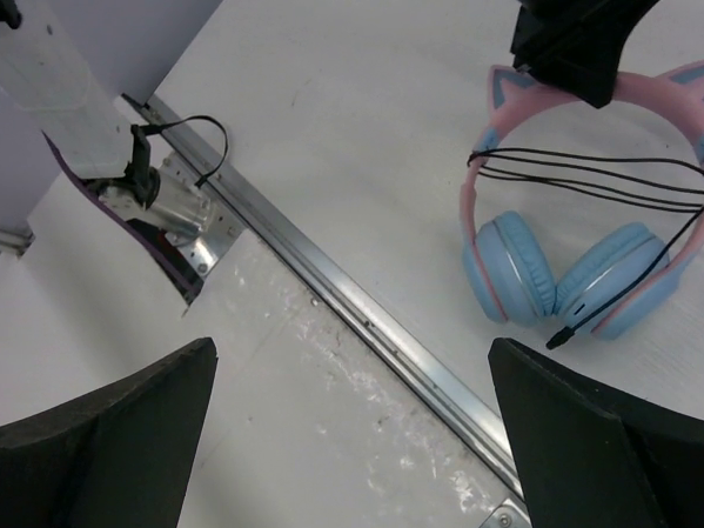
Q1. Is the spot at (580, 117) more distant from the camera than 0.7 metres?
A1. no

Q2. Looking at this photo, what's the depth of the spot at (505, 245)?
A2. The camera is 32.4 centimetres from the spot at (505, 245).

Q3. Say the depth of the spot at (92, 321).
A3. Roughly 65.6 centimetres from the viewpoint.

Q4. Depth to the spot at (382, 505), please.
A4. I'd say 42.0 centimetres.

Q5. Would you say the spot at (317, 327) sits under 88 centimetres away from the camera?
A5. yes

